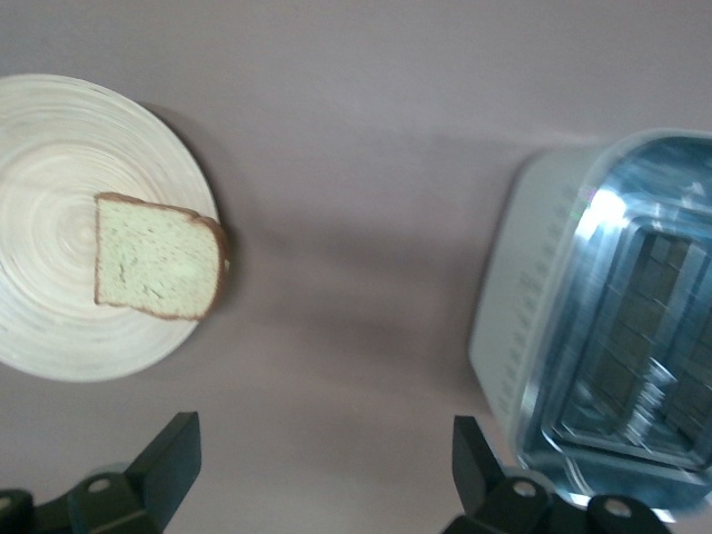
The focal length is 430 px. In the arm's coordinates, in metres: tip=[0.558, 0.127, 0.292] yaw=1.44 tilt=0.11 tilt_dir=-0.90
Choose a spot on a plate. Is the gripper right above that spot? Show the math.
Plate: pixel (78, 139)
Spot straight below the gripper: (366, 271)
Offset right in the picture ≈ -0.290 m
Offset up in the picture ≈ 0.139 m
Picture right, in the arm's axes = (cos(yaw), sin(yaw)) = (cos(1.44), sin(1.44)) = (0.130, 0.991)
Picture up, in the arm's axes = (-sin(yaw), cos(yaw)) = (-0.991, 0.130)
Move = offset right · picture right + offset up · picture up = -0.290 · (0.130, 0.991) + 0.139 · (-0.991, 0.130) = (-0.175, -0.269) m
Target = tip + move = (0.558, 0.127) + (-0.175, -0.269) = (0.383, -0.142) m
Length of the move = √((-0.175)² + (-0.269)²) = 0.321 m
Lined up (within 0.02 m)? 0.321 ≥ 0.02, so no
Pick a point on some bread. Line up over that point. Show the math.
Bread: pixel (161, 255)
Spot straight below the gripper: (366, 271)
Offset right in the picture ≈ -0.209 m
Offset up in the picture ≈ 0.022 m
Picture right, in the arm's axes = (cos(yaw), sin(yaw)) = (cos(1.44), sin(1.44)) = (0.130, 0.991)
Picture up, in the arm's axes = (-sin(yaw), cos(yaw)) = (-0.991, 0.130)
Move = offset right · picture right + offset up · picture up = -0.209 · (0.130, 0.991) + 0.022 · (-0.991, 0.130) = (-0.049, -0.204) m
Target = tip + move = (0.558, 0.127) + (-0.049, -0.204) = (0.509, -0.077) m
Length of the move = √((-0.049)² + (-0.204)²) = 0.210 m
Lined up before moving (within 0.02 m)? 0.210 ≥ 0.02, so no
